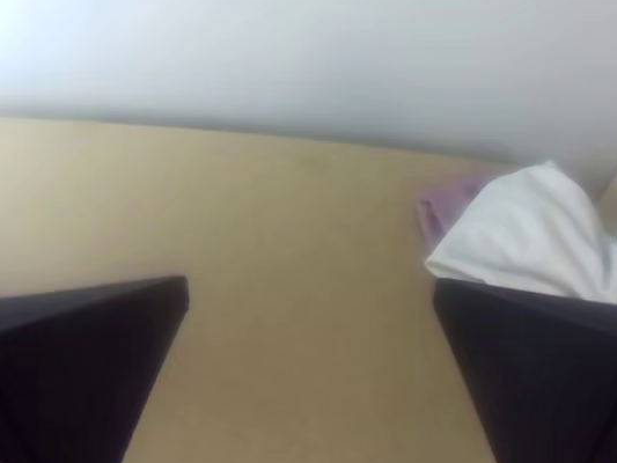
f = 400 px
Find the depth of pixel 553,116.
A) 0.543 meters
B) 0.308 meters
A
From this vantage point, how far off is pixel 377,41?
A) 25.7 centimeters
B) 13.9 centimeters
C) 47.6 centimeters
C
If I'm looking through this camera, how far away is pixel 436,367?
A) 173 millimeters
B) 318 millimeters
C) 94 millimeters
B
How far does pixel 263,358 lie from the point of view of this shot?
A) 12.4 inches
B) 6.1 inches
A
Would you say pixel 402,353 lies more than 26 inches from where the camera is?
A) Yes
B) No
B
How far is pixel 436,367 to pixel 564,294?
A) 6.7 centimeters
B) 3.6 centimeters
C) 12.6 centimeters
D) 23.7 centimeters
C
